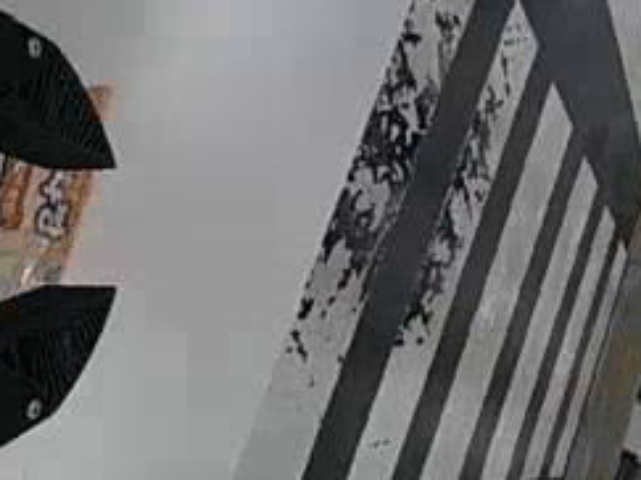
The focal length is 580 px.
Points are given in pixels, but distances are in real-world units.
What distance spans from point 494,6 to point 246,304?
2.33 m

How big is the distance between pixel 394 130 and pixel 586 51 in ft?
7.05

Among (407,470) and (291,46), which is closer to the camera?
(291,46)

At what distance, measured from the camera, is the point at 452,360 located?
9.428 ft

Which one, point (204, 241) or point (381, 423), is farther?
point (381, 423)

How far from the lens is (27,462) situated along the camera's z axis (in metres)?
0.37

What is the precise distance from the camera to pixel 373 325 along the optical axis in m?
2.20

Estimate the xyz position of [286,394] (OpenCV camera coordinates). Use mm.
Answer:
(-113, 497, 1855)

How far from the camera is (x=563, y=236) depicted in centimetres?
388.6

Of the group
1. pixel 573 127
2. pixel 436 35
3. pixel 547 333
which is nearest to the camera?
pixel 436 35

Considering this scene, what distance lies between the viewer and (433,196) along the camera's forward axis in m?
2.35

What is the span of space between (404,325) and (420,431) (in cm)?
66.5

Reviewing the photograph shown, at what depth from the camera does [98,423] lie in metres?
0.41

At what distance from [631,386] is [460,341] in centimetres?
500.4

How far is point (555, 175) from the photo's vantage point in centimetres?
352.1

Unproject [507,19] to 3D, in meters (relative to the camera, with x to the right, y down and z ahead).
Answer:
(0.824, -0.975, 2.542)

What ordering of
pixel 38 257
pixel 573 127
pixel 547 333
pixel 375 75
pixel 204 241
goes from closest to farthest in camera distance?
pixel 38 257 → pixel 204 241 → pixel 375 75 → pixel 573 127 → pixel 547 333

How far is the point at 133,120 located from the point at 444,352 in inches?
101.40

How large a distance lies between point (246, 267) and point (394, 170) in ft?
5.38

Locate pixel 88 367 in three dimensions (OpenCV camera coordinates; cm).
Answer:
(-16.2, 8.9, 39.2)

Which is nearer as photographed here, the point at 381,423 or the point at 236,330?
the point at 236,330

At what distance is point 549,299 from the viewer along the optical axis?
13.026 ft

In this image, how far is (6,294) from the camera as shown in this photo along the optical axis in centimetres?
27.8
